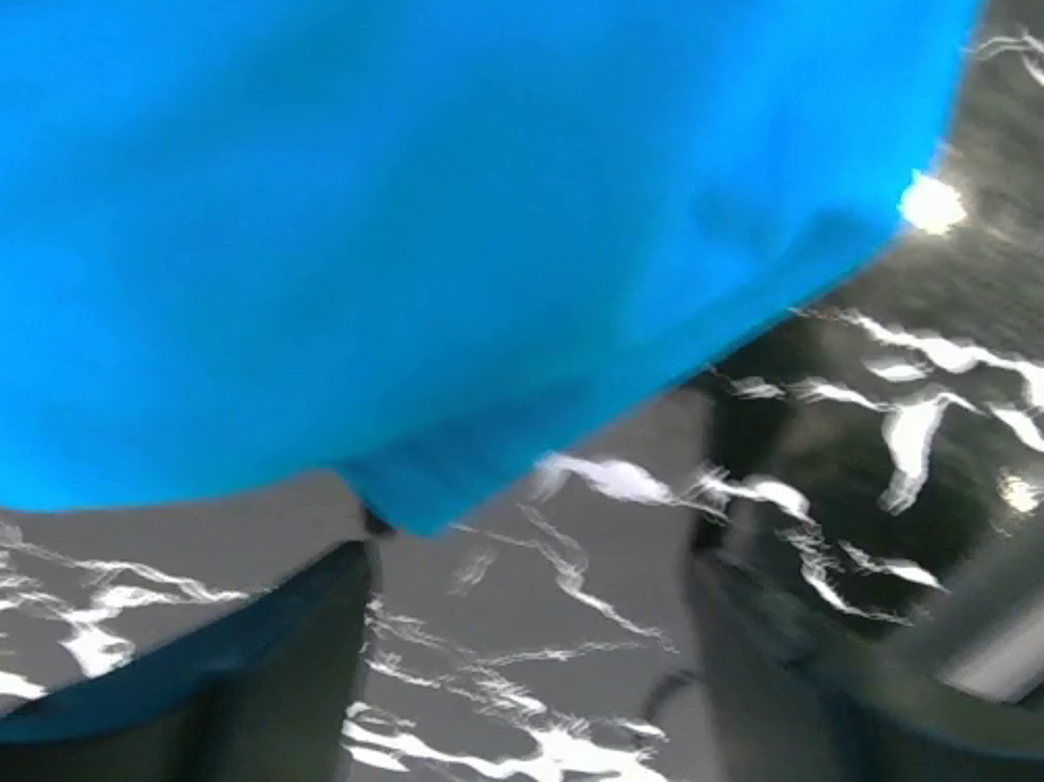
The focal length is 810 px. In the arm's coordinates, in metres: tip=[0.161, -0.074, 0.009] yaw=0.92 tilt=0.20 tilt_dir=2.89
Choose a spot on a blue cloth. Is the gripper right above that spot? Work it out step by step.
Blue cloth: at (231, 221)
Spot straight below the gripper: (533, 550)
Gap right in the image ≈ -0.043 m
Gap up in the image ≈ 0.064 m
Image right, in the arm's axes = (cos(yaw), sin(yaw)) = (cos(0.92), sin(0.92)) = (0.606, 0.796)
Image up, in the arm's axes = (-sin(yaw), cos(yaw)) = (-0.796, 0.606)
Move = gap right × image right + gap up × image up = -0.043 × (0.606, 0.796) + 0.064 × (-0.796, 0.606) = (-0.077, 0.005) m
New position = tip + move = (0.161, -0.074) + (-0.077, 0.005) = (0.084, -0.069) m
Length of the move = √((-0.077)² + 0.005²) = 0.077 m
Lined up (within 0.02 m)? 0.077 ≥ 0.02, so no
